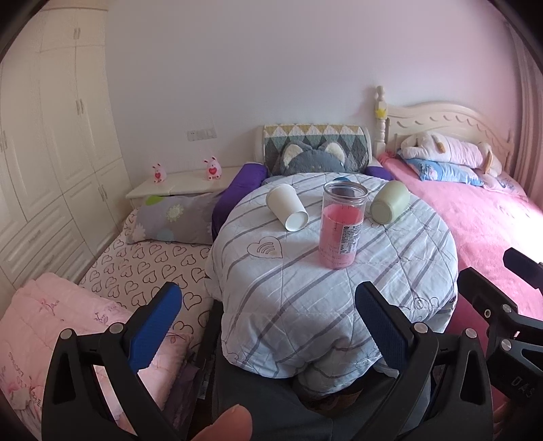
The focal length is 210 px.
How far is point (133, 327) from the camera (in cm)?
6.8
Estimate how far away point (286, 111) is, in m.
1.302
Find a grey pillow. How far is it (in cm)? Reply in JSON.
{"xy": [170, 219], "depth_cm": 115.2}
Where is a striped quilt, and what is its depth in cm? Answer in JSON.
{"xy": [333, 292], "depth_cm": 29.3}
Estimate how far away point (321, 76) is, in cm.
112.0
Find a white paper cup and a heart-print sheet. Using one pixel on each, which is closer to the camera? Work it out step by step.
White paper cup: pixel (287, 207), depth ≈ 42.0 cm
Heart-print sheet: pixel (146, 268), depth ≈ 98.0 cm
Depths: 42.0 < 98.0
Closer: white paper cup
